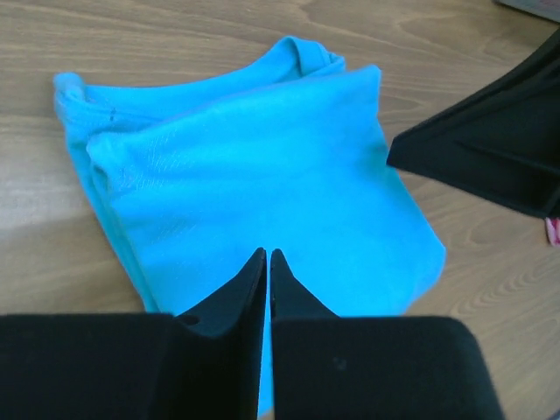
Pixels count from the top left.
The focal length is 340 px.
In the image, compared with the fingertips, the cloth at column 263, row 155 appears higher.
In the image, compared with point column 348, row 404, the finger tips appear higher.
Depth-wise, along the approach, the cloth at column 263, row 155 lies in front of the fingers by 8.0 cm.
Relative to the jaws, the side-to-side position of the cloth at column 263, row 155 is 0.5 cm to the left.
